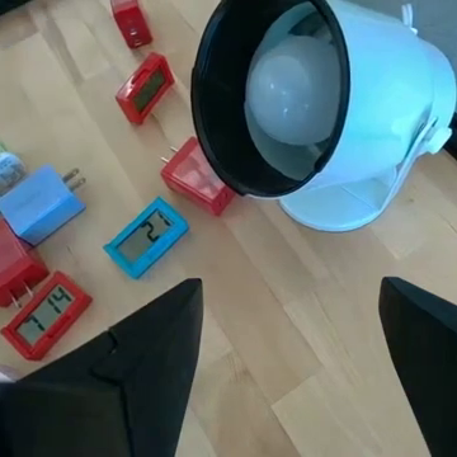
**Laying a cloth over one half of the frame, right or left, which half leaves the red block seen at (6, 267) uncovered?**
right

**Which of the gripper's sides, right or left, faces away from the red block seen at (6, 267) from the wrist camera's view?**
right

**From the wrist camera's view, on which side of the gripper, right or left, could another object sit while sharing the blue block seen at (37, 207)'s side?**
left

